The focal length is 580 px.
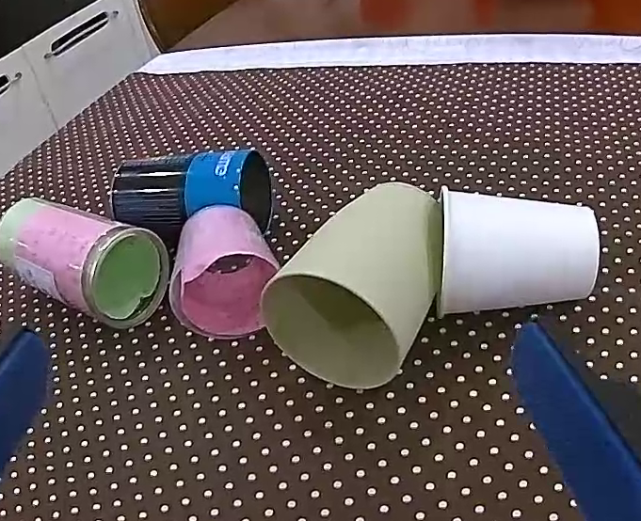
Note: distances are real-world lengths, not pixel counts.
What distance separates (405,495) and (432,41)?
0.541m

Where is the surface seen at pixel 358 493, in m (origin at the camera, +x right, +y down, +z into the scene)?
(0.019, 0.113, 0.264)

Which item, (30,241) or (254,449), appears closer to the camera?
(254,449)

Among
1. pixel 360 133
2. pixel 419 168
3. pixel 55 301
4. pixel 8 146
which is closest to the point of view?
pixel 55 301

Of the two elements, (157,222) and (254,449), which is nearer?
(254,449)

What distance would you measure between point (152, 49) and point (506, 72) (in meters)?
1.489

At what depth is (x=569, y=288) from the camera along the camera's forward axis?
0.980ft

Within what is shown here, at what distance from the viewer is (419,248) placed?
0.299 metres

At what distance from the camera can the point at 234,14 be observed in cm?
91.5

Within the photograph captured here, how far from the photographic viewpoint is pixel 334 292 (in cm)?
33.8

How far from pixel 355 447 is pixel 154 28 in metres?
0.886

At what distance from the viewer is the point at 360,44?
680 millimetres

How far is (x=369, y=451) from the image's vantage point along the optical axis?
0.923 feet

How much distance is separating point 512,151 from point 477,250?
0.187 metres

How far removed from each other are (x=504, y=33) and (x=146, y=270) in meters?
0.508

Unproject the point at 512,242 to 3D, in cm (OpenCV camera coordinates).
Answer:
(10.0, -0.7, 29.3)

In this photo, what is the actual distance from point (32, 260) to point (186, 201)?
11.9 centimetres

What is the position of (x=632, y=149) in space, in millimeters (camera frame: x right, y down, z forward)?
(251, -79, 412)

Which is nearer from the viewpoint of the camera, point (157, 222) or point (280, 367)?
point (280, 367)

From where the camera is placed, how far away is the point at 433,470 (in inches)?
10.44

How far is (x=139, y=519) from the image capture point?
0.877 ft

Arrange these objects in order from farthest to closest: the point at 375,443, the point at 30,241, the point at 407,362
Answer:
the point at 30,241, the point at 407,362, the point at 375,443

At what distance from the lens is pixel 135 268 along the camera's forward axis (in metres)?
0.375
